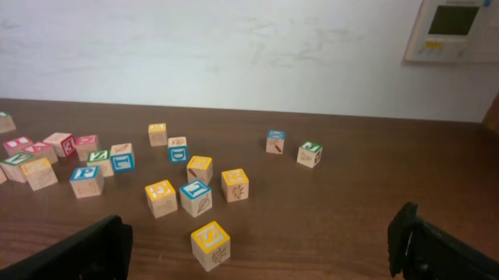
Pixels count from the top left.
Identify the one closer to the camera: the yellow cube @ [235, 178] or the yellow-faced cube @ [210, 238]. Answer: Closer: the yellow-faced cube
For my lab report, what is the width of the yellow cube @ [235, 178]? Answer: About 3.5 cm across.
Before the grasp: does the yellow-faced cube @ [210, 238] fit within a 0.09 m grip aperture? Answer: Yes.
